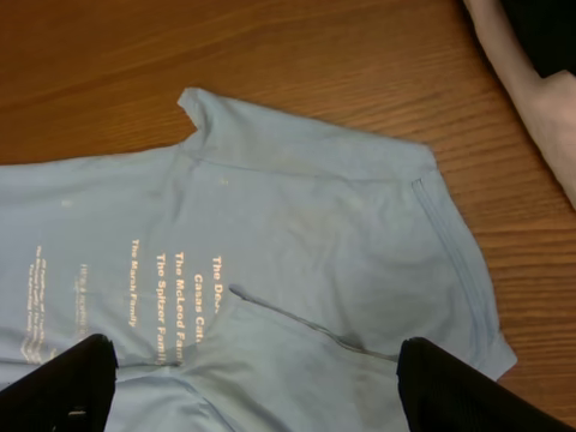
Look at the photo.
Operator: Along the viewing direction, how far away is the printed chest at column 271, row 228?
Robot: 35.8 centimetres
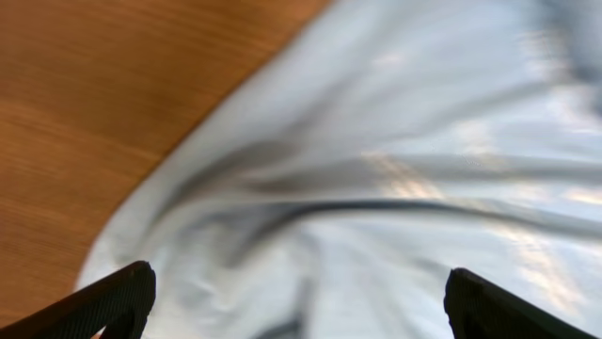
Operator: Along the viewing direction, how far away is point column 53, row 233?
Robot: 21.3 centimetres
